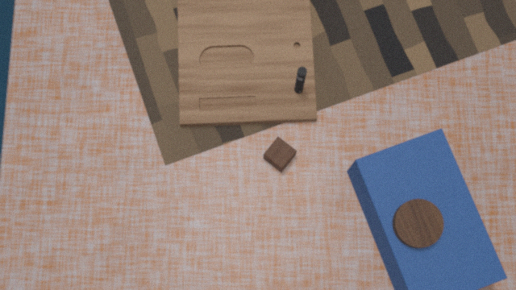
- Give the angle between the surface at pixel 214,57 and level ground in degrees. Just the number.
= 0
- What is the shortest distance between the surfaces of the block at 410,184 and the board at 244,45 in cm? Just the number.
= 5
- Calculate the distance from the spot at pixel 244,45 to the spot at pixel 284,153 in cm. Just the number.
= 11
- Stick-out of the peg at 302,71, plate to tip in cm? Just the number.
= 5
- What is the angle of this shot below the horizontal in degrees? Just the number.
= 78
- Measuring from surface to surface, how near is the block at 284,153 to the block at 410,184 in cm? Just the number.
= 5
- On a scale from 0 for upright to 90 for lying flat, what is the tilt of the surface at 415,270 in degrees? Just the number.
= 90
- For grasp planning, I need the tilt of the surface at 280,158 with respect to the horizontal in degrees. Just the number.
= 0
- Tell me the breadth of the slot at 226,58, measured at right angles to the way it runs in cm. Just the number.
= 3
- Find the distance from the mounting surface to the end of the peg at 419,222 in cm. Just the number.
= 1
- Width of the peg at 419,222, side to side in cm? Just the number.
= 4
